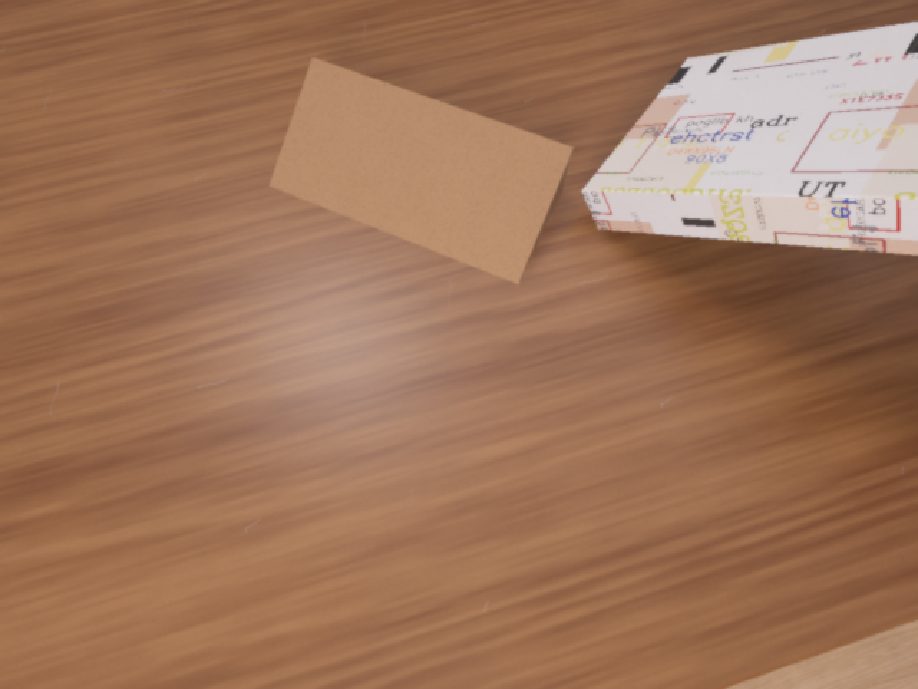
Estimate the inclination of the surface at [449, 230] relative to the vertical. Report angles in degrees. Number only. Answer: 62
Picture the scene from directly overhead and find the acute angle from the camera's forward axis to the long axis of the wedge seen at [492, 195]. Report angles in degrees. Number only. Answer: 64
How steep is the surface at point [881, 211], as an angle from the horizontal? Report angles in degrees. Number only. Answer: 90
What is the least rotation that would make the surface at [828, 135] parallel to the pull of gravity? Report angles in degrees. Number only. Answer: 54
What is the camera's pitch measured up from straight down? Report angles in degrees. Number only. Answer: 23
